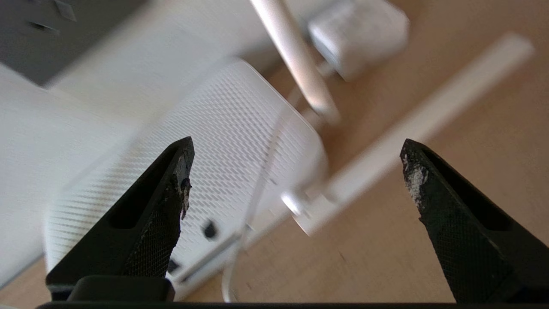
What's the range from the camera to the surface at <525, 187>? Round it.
Approx. 6 inches
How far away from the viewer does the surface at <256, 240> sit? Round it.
Approx. 8 inches
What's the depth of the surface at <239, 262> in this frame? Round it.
Approx. 8 inches
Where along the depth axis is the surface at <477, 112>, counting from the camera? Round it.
Approx. 7 inches
